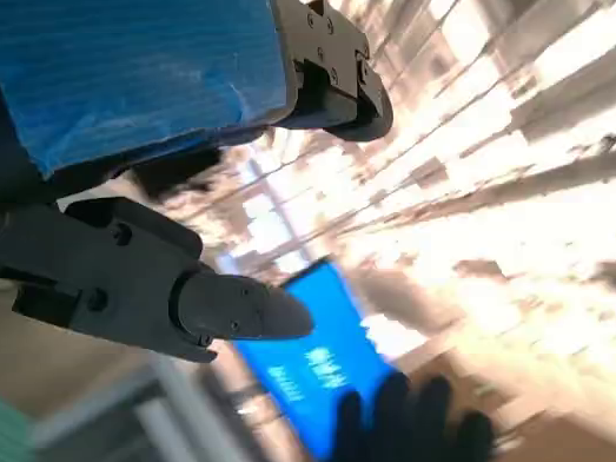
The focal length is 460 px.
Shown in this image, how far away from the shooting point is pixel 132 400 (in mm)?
983

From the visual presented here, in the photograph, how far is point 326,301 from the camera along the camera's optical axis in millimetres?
1156

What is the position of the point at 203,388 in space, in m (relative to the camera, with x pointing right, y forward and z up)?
(-0.242, 1.049, -0.363)

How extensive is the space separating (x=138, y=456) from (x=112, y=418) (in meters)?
0.11

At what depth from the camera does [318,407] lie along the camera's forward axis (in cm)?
120.3

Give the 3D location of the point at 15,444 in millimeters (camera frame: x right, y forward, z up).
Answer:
(-319, 485, -233)

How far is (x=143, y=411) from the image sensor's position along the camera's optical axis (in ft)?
3.21

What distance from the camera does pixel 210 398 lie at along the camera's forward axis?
1053mm

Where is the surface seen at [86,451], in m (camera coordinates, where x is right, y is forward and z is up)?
(-0.490, 0.990, -0.489)

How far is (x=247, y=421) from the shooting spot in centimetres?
123.6

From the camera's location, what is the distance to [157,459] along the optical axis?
1.00 metres

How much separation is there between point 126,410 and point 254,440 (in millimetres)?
384

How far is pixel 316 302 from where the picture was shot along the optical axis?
3.774 feet

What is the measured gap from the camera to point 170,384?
979 millimetres
